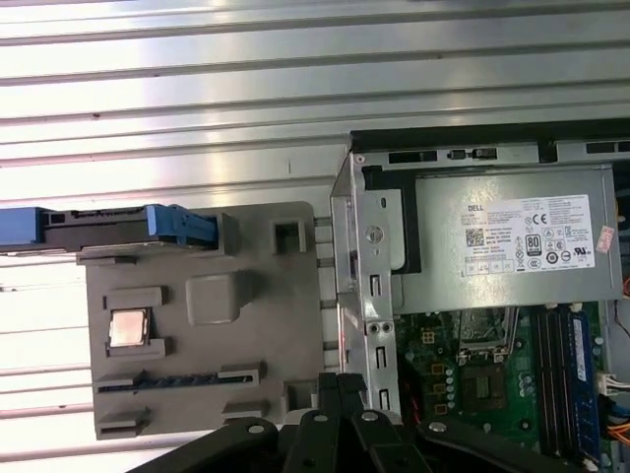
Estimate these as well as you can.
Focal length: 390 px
* **breadth of the small silver chip at (x=128, y=324) (cm):** 3.4
* **the small silver chip at (x=128, y=324) z distance from camera (cm):** 35.6
